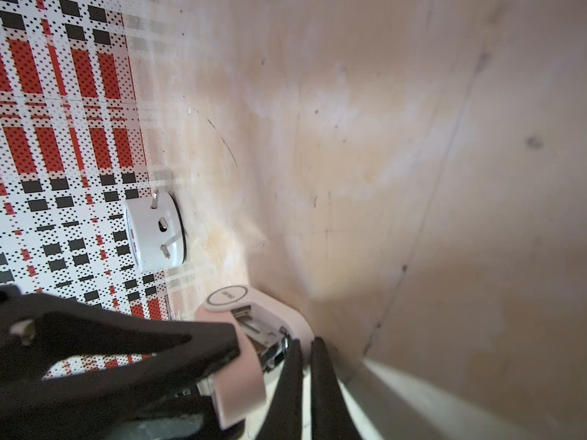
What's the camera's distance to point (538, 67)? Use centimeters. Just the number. 3.6
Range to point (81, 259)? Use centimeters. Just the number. 51.3
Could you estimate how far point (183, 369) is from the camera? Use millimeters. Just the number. 76
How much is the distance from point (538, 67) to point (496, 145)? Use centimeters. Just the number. 1.1
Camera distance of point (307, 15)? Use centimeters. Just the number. 7.3
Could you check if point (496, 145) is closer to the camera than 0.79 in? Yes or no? No.
